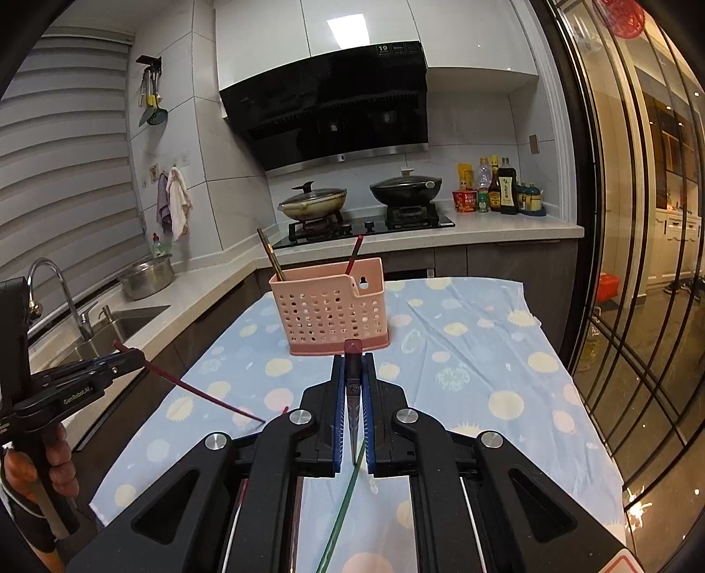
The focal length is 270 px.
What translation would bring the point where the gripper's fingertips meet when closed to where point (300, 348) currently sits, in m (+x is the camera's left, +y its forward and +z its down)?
(0.099, 0.358, 0.058)

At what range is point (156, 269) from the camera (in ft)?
2.836

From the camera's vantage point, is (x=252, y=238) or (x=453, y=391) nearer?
(x=453, y=391)

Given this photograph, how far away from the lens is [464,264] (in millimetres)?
924

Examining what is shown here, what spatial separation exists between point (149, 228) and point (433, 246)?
1.284 m

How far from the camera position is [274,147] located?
1230mm

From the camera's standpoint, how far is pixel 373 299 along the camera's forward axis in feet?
1.442

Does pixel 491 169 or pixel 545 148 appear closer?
pixel 545 148

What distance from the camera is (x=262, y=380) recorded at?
432mm

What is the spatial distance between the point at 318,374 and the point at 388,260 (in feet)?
2.011

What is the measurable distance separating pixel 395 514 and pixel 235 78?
1.478 m

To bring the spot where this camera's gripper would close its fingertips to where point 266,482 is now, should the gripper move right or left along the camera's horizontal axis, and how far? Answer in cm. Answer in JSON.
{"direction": "left", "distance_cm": 2.0}

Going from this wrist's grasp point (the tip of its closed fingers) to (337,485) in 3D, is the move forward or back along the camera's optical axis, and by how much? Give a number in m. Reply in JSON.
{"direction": "forward", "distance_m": 0.117}

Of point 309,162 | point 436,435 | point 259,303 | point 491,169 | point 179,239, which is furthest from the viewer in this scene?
point 309,162

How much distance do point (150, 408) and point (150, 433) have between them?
0.207m

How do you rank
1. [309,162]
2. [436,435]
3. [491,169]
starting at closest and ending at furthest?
[436,435]
[491,169]
[309,162]

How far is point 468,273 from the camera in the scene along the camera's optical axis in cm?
93.9

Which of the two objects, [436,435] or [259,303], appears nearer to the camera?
[436,435]

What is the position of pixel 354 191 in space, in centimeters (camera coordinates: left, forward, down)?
(-0.1, 141.3, -57.0)

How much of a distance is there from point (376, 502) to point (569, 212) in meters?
1.200

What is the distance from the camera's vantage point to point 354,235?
1033 mm

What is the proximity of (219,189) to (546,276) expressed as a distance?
54.79 inches

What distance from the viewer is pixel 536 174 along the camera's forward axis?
1045 mm

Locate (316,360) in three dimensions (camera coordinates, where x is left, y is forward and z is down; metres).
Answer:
(0.066, 0.467, 0.112)

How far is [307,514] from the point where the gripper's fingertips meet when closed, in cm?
21.4

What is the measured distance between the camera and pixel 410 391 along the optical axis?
36.4 cm

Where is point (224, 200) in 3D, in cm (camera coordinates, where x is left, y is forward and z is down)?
(56.1, 104.1, -41.7)
